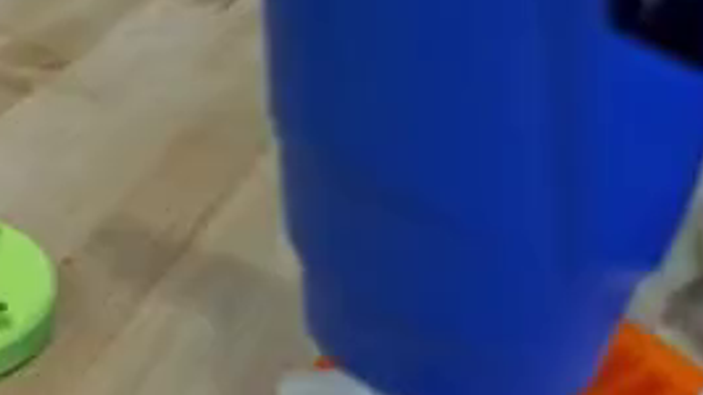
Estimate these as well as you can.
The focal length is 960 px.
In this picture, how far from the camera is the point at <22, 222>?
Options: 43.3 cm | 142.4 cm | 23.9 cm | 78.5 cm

43.3 cm

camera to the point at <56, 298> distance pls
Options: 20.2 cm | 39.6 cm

39.6 cm

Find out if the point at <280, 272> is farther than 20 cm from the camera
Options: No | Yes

Yes

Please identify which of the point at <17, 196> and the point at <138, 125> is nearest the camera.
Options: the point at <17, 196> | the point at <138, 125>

the point at <17, 196>

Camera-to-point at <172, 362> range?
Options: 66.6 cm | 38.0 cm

38.0 cm

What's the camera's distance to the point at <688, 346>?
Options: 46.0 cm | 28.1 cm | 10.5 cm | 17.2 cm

46.0 cm

